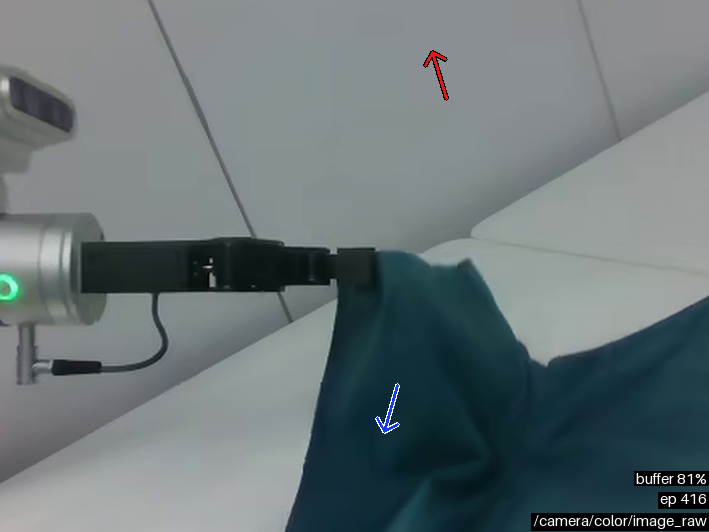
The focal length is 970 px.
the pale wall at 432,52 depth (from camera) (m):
0.913
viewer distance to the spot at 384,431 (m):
0.486
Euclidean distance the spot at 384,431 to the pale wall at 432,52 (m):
0.514
